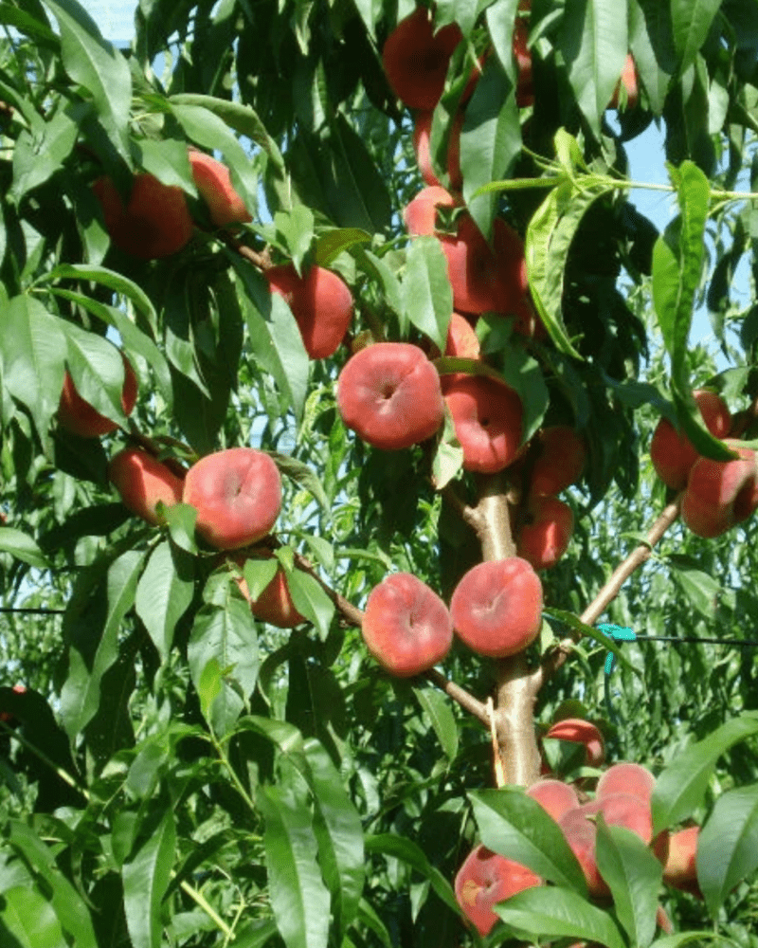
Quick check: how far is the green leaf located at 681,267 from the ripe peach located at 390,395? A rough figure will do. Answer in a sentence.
That's roughly 0.3 m.
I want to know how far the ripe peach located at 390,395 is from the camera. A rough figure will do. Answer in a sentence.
The depth is 1.5 m.
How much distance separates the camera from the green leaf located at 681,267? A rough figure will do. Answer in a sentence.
It's about 1.2 m away.
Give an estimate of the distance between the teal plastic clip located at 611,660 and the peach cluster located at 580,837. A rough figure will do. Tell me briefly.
Straight line: 0.3 m.
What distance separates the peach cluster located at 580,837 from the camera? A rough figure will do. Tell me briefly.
1.4 m or so.
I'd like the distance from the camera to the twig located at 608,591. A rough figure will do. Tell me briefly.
Close to 1.6 m.
